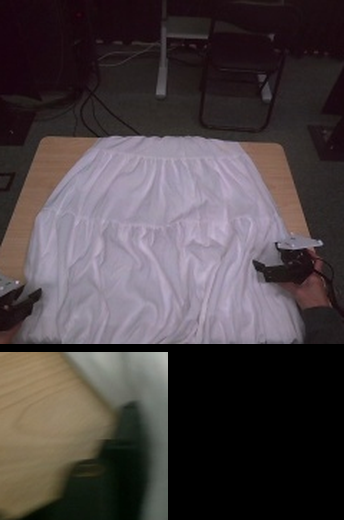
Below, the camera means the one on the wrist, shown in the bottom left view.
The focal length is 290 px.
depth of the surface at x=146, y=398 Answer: 11.5 centimeters
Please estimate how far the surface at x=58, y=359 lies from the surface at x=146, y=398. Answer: 4.5 centimeters
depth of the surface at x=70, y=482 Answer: 7.2 centimeters
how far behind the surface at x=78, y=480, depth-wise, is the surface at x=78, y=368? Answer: 5.6 centimeters
